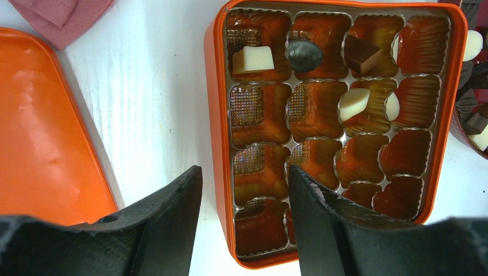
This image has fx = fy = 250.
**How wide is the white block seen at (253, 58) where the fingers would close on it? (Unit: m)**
0.016 metres

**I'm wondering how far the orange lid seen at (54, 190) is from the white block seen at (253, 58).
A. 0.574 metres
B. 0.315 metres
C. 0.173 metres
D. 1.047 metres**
C

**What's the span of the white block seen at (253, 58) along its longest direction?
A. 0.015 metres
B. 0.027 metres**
B

